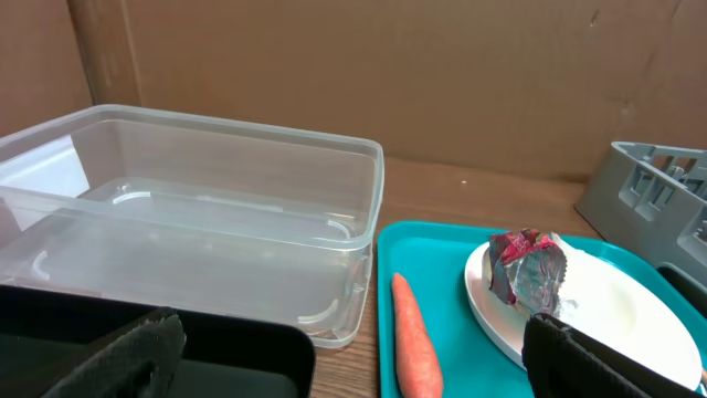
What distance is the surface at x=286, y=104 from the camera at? Around 0.589 meters.
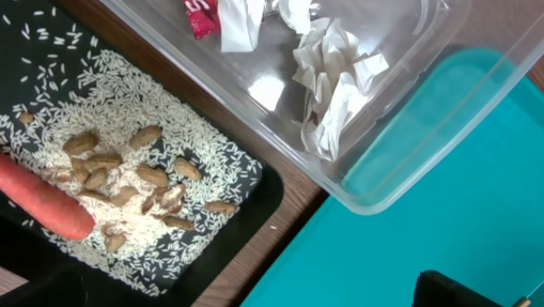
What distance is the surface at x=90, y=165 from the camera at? Around 0.267 meters.
